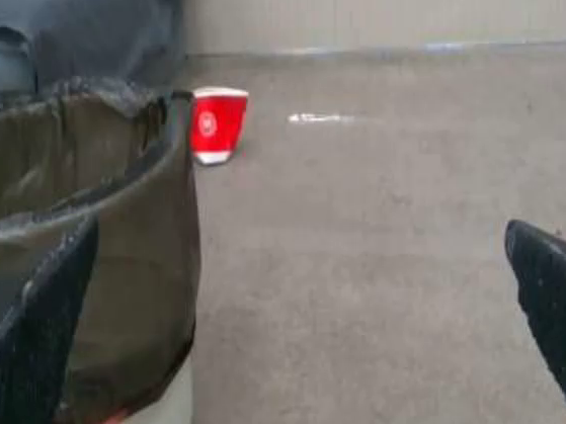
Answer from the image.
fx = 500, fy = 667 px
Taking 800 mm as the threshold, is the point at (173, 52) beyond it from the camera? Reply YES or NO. YES
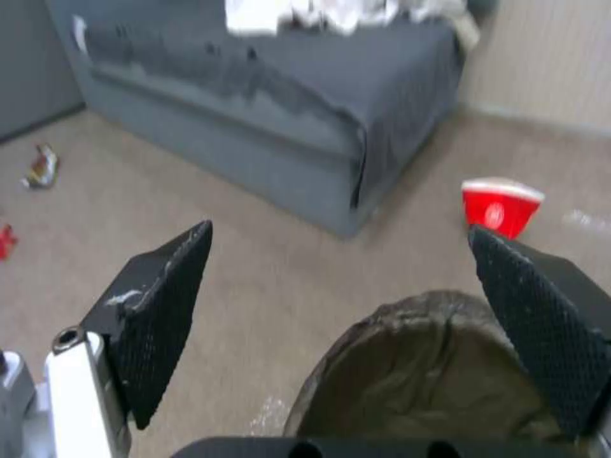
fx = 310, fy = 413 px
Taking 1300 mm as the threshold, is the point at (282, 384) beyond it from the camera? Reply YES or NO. NO
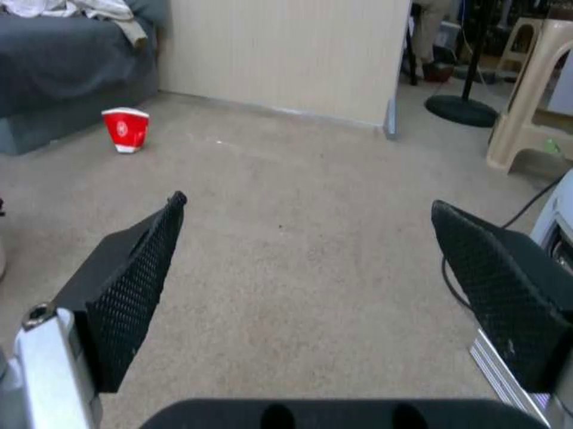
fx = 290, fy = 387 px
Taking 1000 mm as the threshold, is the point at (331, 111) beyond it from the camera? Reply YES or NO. YES
